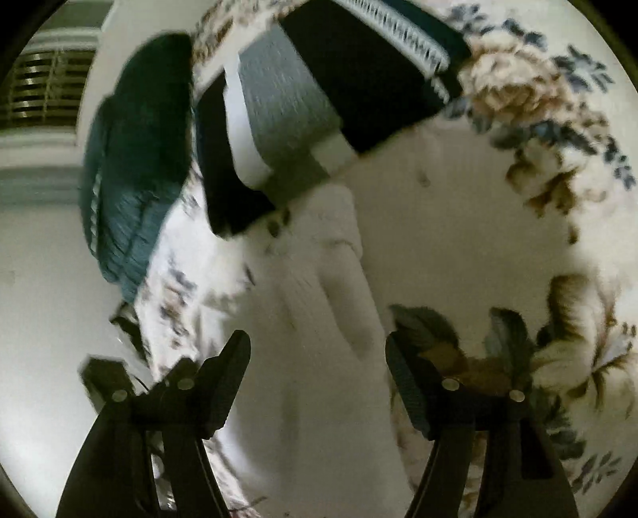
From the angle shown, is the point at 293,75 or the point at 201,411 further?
the point at 293,75

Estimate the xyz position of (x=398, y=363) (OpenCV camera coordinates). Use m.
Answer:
(0.033, 0.036, 0.091)

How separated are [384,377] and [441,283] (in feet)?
0.22

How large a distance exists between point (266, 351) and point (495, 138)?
23.5 centimetres

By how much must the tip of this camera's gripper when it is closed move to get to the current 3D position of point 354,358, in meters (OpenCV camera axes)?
(0.024, 0.019, 0.024)

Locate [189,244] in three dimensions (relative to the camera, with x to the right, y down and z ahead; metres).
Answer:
(-0.182, -0.043, 0.317)

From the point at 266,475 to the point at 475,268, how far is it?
0.32 metres

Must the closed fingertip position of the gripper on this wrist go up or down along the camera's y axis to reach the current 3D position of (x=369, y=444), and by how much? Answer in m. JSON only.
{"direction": "down", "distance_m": 0.087}

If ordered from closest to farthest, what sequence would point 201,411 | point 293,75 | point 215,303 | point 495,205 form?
point 201,411 < point 495,205 < point 293,75 < point 215,303

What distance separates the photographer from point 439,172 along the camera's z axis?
11.5 cm

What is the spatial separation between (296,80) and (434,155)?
107 millimetres

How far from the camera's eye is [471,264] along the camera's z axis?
0.11m

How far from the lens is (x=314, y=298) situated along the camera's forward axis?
0.17m

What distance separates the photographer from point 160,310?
0.44m

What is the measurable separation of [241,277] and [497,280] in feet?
0.70

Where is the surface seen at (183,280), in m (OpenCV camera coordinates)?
(-0.204, 0.009, 0.336)

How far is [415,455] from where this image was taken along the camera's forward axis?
0.12 meters

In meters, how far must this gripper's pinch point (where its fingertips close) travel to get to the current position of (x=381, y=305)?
0.04

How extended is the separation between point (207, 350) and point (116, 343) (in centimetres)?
153.3

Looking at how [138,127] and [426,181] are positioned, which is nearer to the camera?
[426,181]

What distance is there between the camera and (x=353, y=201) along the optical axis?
0.495ft

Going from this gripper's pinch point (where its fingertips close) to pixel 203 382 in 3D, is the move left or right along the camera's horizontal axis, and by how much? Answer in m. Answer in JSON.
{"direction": "left", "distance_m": 0.041}

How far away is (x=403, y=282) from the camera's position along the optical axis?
133 millimetres

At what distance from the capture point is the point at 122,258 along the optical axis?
479 mm

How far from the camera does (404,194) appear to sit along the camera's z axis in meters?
0.13

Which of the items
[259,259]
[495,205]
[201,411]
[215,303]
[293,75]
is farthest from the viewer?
[215,303]

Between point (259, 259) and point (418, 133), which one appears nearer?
point (418, 133)
